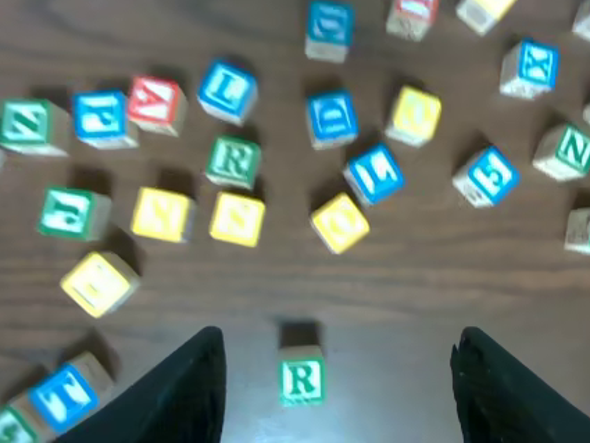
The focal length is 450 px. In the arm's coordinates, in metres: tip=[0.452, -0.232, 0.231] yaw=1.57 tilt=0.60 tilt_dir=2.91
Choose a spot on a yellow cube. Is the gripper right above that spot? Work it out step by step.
Yellow cube: at (340, 225)
Going straight down, the gripper lands at: (283, 280)
Gap right in the picture ≈ 0.037 m
Gap up in the picture ≈ 0.039 m
Picture right, in the arm's axes = (cos(yaw), sin(yaw)) = (cos(1.57), sin(1.57)) = (0.001, 1.000)
Picture up, in the arm's axes = (-sin(yaw), cos(yaw)) = (-1.000, 0.001)
Move = gap right × picture right + gap up × picture up = 0.037 × (0.001, 1.000) + 0.039 × (-1.000, 0.001) = (-0.039, 0.037) m
Goal = tip + move = (0.452, -0.232) + (-0.039, 0.037) = (0.413, -0.195) m
Distance to move = √((-0.039)² + 0.037²) = 0.054 m
Lined up (within 0.02 m)? 0.054 ≥ 0.02, so no
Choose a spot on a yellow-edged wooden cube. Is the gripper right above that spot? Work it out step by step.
Yellow-edged wooden cube: at (164, 207)
Going straight down, the gripper lands at: (283, 280)
Gap right in the picture ≈ -0.079 m
Gap up in the picture ≈ 0.049 m
Picture right, in the arm's axes = (cos(yaw), sin(yaw)) = (cos(1.57), sin(1.57)) = (0.001, 1.000)
Picture up, in the arm's axes = (-sin(yaw), cos(yaw)) = (-1.000, 0.001)
Move = gap right × picture right + gap up × picture up = -0.079 × (0.001, 1.000) + 0.049 × (-1.000, 0.001) = (-0.049, -0.079) m
Goal = tip + move = (0.452, -0.232) + (-0.049, -0.079) = (0.403, -0.311) m
Distance to move = √((-0.049)² + (-0.079)²) = 0.093 m
Lined up (within 0.02 m)? 0.093 ≥ 0.02, so no
